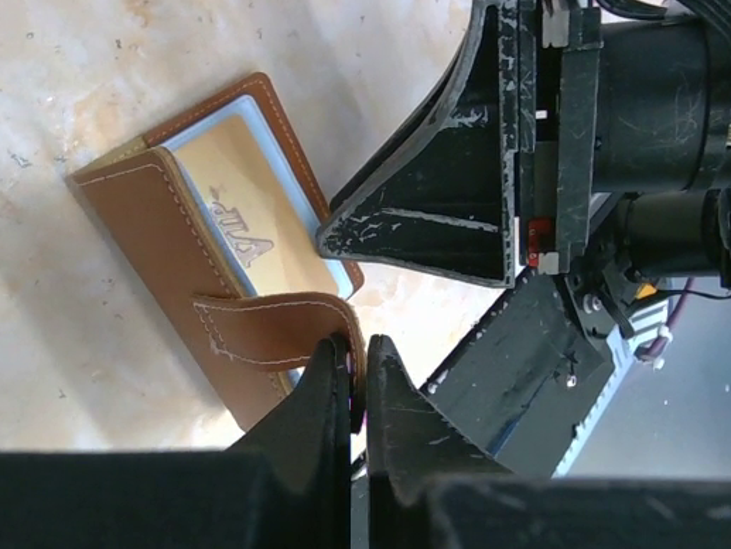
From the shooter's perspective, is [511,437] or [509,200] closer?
[509,200]

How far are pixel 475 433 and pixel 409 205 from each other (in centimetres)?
16.6

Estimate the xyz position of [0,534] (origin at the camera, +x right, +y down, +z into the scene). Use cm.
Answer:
(-1.9, 1.3, 3.1)

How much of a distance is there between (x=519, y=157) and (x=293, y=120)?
0.354 feet

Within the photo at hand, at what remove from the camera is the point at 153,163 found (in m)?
0.171

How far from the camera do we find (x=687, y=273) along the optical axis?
1.367 ft

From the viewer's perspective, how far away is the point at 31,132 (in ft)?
0.627

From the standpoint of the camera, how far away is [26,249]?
0.623 ft

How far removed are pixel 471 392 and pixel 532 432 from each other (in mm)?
62

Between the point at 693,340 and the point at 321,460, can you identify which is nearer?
the point at 321,460

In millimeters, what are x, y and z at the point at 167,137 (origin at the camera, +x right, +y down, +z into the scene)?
(-71, -49, 217)

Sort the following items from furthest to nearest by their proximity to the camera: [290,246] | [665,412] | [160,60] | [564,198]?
[665,412] > [290,246] > [160,60] > [564,198]

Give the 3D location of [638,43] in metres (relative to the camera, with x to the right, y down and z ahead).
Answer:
(0.083, -0.071, 0.186)

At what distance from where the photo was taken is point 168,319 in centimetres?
22.1

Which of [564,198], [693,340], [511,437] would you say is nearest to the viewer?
[564,198]

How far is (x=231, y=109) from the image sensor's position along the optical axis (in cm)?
23.3

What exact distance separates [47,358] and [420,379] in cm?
17.9

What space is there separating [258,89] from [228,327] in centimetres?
11.1

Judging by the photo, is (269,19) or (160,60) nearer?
(160,60)

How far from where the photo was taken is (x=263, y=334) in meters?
0.163

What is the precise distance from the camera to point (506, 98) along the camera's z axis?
0.181 m

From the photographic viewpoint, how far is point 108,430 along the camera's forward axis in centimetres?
20.6

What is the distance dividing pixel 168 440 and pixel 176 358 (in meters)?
0.030
